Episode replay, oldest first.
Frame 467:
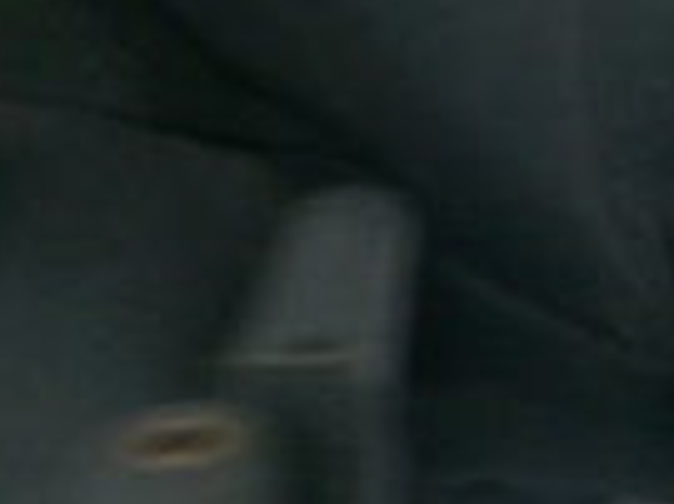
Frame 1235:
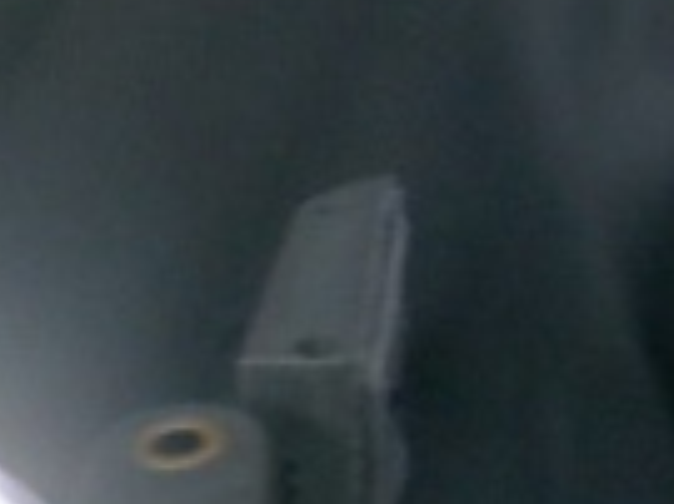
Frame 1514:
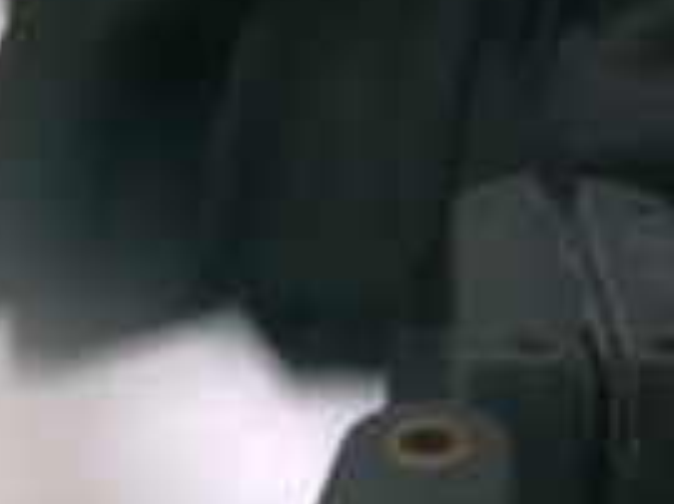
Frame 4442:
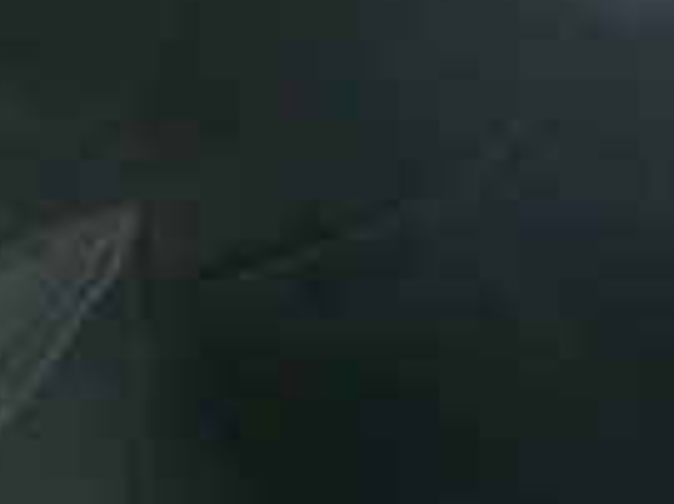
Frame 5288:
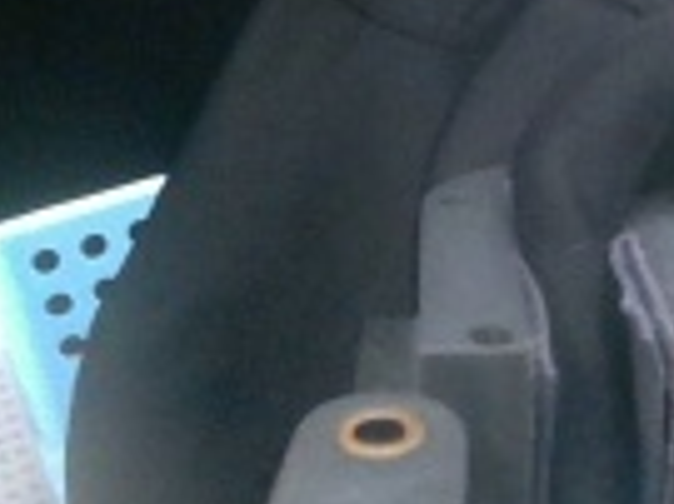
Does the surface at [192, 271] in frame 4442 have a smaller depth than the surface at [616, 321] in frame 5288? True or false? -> False
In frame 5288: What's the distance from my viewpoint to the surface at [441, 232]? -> 10.5 cm
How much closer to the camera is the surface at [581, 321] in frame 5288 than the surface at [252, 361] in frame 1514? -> 10.2 cm
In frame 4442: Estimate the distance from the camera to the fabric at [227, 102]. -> 17.7 cm
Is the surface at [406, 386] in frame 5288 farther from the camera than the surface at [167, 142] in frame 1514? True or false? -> False
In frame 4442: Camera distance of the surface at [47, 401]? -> 7.5 cm
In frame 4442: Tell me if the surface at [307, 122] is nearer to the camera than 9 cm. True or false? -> False
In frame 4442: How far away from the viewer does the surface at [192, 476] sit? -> 14.2 cm
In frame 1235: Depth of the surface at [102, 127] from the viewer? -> 13.0 cm
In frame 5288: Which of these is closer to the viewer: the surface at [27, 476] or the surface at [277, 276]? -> The surface at [277, 276]
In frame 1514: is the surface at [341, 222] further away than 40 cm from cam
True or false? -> False
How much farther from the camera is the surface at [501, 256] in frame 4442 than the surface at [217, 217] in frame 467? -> 4.6 cm
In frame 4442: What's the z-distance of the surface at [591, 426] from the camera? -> 12.5 cm
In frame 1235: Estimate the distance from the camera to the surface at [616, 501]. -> 9.7 cm
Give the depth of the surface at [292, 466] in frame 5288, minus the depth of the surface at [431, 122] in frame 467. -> -2.4 cm
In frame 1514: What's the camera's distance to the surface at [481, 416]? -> 7.4 cm
